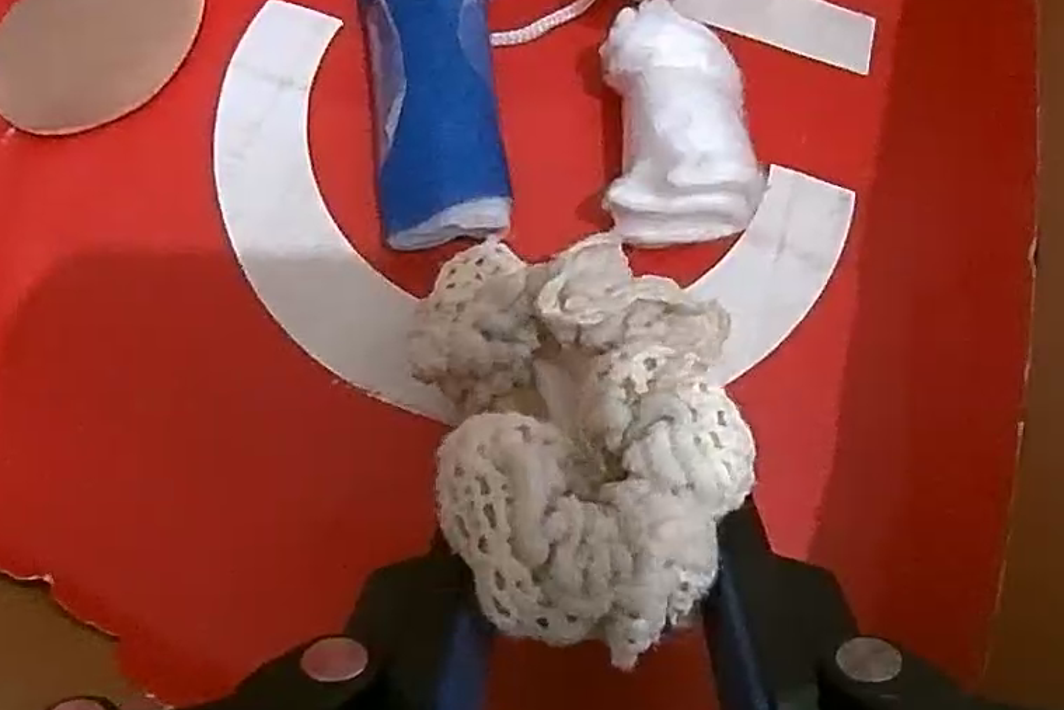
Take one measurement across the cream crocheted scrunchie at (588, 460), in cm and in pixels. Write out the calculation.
Physical size ≈ 3.8 cm
Edges: (436, 476), (747, 425)
Apparent size = sqrt((747 - 436)^2 + (476 - 425)^2) = 315 px
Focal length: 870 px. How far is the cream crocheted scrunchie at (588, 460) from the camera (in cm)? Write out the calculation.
Depth = focal length * physical size / apparent size = 870 * 3.8 / 315 = 10.5 cm
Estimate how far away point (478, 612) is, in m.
0.093
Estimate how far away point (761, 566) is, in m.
0.094
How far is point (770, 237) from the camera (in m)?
0.172
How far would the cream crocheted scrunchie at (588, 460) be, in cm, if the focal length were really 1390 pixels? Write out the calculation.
Depth = focal length * physical size / apparent size = 1390 * 3.8 / 315 = 16.8 cm
